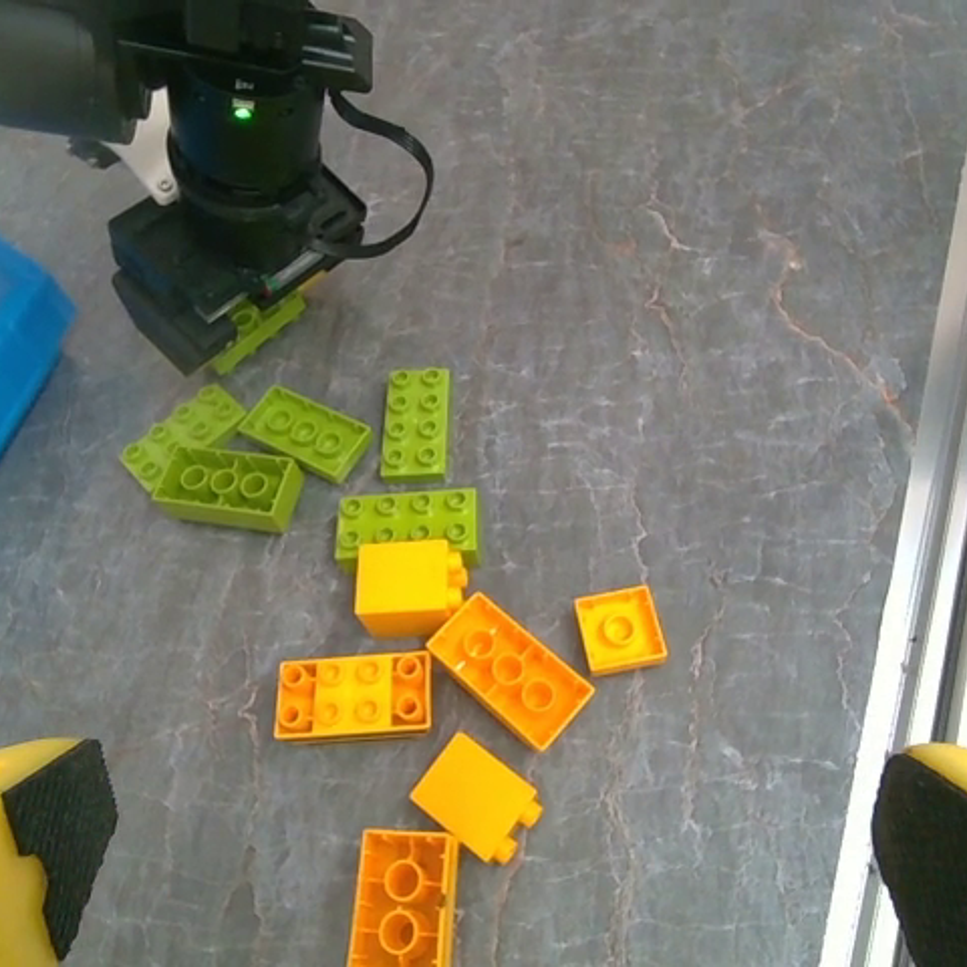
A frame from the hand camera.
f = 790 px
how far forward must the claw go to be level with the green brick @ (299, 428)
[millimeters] Close to 306 mm.
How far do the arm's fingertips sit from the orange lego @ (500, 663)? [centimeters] About 23.1 cm straight-line.
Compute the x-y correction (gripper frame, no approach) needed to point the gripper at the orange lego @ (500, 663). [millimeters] It's 3 mm right and 133 mm down.
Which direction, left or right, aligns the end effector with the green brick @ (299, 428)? My answer: left.
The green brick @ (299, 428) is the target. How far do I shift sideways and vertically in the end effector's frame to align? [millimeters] It's 100 mm left and 78 mm down in the gripper's frame.
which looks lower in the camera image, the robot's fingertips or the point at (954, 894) In the camera image, the point at (954, 894) appears lower than the robot's fingertips.
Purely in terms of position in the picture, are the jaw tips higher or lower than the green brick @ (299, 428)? In the picture, the jaw tips appear lower than the green brick @ (299, 428).
